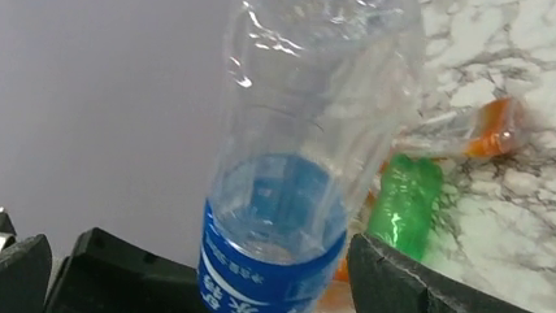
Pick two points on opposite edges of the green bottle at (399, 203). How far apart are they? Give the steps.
Actual size ≈ 5.5 cm
Edge pixels: (378, 197), (432, 212)
Size in pixels = √((432 − 378)² + (212 − 197)²) = 56 px
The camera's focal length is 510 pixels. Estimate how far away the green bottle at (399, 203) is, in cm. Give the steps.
Depth = focal length × actual size ÷ size in pixels = 510 × 5.5 ÷ 56 = 50.1 cm
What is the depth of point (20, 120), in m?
0.718
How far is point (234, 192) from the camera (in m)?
0.194
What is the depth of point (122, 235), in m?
0.815
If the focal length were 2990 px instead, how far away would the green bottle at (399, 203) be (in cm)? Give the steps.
Depth = focal length × actual size ÷ size in pixels = 2990 × 5.5 ÷ 56 = 293.7 cm
